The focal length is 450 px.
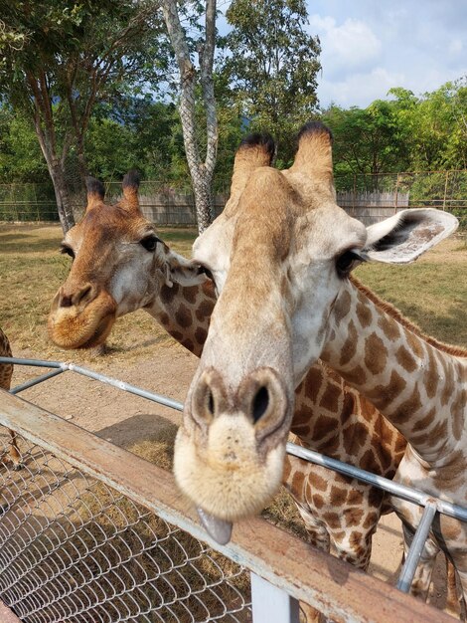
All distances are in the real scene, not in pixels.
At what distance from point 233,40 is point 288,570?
77.9 ft

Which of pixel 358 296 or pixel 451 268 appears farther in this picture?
pixel 451 268

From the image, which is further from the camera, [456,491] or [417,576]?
[417,576]

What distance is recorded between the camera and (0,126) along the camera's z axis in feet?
72.8

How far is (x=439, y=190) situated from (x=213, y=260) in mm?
19886

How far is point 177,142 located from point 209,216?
2206cm

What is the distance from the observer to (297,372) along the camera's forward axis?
61.2 inches

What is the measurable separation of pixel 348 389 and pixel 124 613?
6.74 ft

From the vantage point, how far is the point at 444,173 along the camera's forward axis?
1855 cm

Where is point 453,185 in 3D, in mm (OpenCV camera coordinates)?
(9045, -5166, 18656)

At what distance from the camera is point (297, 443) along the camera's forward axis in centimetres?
270

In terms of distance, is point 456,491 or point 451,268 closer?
point 456,491

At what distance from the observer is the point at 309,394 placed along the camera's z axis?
2.45 m

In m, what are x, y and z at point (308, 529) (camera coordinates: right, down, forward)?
(0.47, 1.36, 2.83)

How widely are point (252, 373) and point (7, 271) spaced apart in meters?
14.0

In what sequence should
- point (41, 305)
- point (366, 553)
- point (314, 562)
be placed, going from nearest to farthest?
point (314, 562) < point (366, 553) < point (41, 305)

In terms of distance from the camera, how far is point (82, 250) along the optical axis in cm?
310

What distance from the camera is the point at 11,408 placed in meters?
1.81

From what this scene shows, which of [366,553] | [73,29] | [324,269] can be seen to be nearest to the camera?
[324,269]

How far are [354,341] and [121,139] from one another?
91.9 feet

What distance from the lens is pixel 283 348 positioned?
1.22m

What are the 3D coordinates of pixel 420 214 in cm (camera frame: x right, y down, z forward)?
(74, -39, 180)

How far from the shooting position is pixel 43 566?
128 inches
